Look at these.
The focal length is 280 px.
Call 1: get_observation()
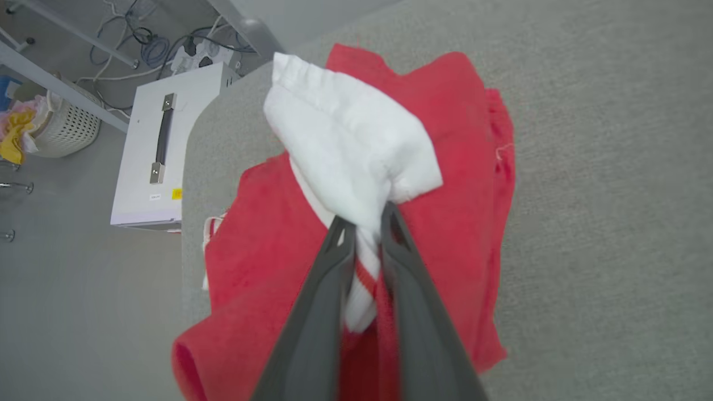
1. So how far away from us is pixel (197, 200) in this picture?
around 27 cm
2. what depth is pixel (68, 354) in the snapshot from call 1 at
around 80 cm
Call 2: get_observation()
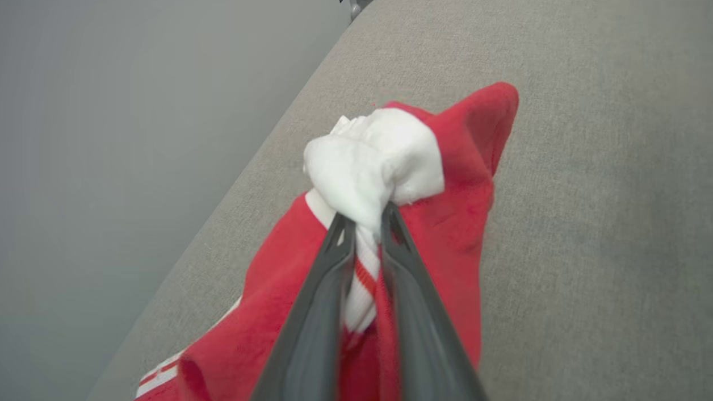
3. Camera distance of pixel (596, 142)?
around 22 cm
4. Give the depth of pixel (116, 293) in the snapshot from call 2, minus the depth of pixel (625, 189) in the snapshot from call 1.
27 cm
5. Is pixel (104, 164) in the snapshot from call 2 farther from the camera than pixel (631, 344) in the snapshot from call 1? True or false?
true
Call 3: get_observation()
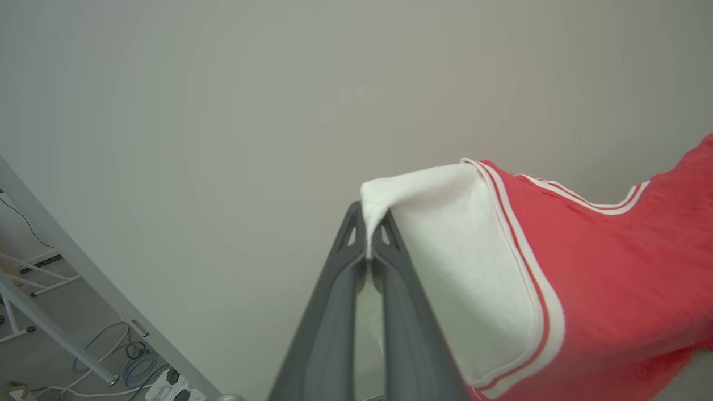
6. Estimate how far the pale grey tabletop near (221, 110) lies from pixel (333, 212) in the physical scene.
around 16 cm
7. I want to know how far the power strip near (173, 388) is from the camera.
around 76 cm
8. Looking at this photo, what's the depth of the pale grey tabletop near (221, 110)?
around 27 cm
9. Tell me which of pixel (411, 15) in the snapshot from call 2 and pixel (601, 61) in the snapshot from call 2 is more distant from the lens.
pixel (411, 15) in the snapshot from call 2
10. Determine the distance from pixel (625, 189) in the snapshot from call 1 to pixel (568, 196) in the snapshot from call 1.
around 3 cm
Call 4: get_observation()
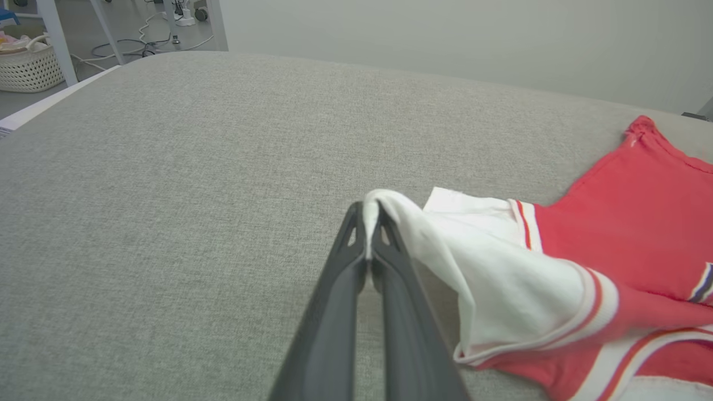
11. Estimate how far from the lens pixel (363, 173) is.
around 22 cm
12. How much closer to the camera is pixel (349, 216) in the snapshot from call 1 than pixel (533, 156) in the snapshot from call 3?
24 cm
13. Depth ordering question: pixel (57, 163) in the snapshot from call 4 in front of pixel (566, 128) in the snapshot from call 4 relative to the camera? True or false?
true
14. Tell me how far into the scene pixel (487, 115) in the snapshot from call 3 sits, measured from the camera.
around 31 cm
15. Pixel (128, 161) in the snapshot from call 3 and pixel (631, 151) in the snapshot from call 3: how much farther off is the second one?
around 7 cm
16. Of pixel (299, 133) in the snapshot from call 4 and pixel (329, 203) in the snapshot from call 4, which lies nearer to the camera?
pixel (329, 203) in the snapshot from call 4
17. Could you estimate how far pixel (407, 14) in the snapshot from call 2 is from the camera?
around 40 cm
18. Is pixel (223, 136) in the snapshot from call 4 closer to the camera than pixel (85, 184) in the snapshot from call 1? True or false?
true
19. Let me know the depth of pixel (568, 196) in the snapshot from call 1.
around 16 cm
